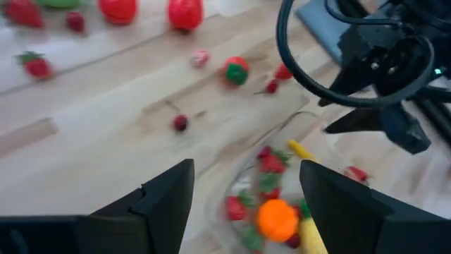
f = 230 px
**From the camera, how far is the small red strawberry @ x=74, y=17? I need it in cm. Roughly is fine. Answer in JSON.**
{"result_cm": 31}

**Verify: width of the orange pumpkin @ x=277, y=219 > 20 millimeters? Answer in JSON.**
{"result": true}

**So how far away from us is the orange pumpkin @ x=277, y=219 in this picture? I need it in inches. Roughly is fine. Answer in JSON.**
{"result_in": 11}

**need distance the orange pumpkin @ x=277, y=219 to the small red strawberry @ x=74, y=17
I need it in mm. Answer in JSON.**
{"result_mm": 380}

